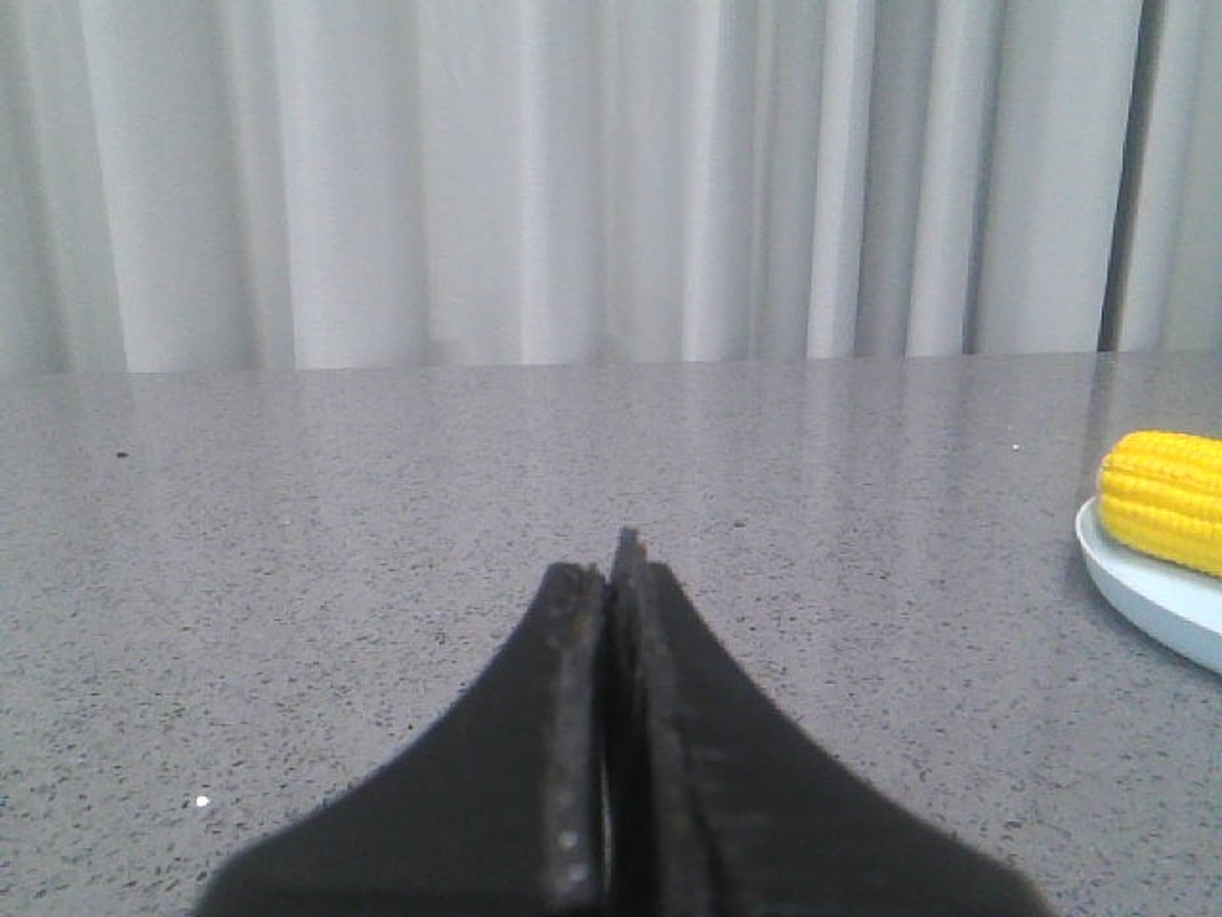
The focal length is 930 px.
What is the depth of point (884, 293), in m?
0.784
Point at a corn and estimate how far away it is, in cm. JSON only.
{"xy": [1159, 478], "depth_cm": 37.2}
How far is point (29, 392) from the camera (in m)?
0.699
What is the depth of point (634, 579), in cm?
11.3
